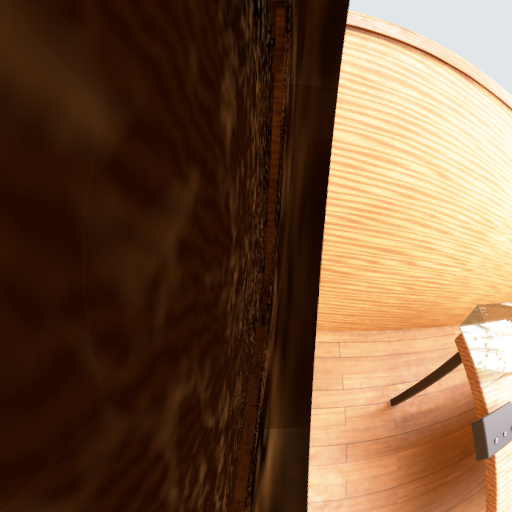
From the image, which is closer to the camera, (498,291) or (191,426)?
(191,426)

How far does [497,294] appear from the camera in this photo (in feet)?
3.66

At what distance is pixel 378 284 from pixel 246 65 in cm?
126.1

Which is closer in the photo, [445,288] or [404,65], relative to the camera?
[404,65]

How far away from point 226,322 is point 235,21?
0.40m

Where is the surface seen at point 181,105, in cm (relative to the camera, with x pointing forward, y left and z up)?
(10.0, 4.2, 8.5)

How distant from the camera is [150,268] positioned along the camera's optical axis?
96mm

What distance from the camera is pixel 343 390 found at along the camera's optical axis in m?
1.13

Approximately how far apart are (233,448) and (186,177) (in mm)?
766

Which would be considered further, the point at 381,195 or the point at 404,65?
the point at 381,195

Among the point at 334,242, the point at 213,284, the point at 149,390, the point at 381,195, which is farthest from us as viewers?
the point at 334,242

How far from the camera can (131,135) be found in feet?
0.22

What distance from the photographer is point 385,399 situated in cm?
104.0

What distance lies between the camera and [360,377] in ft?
3.90

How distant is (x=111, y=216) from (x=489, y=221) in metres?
1.61

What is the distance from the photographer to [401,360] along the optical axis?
1244 mm

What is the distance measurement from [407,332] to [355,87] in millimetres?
1729

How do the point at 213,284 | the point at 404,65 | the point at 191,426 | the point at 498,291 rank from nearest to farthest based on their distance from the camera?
the point at 191,426, the point at 213,284, the point at 404,65, the point at 498,291

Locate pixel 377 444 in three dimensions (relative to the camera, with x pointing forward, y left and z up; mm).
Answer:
(815, -712, -1104)

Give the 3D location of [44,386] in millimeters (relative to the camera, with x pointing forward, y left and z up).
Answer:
(32, 56, -35)

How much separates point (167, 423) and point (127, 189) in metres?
0.14

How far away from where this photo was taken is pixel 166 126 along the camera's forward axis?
9.1cm

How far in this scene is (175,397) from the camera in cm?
12.4
